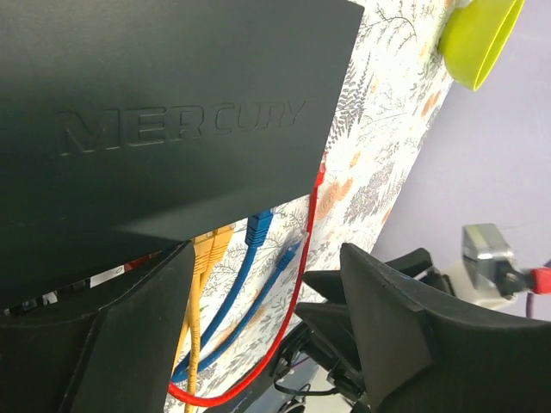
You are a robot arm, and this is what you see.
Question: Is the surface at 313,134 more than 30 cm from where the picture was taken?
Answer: No.

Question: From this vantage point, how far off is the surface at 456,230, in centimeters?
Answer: It's about 66.6 cm away.

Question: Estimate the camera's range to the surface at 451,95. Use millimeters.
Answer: Looks like 618 mm.

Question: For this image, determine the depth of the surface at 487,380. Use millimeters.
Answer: 55 mm or so.

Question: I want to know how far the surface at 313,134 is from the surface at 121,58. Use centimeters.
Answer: I get 11.0 cm.

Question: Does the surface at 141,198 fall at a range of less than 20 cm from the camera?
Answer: Yes.

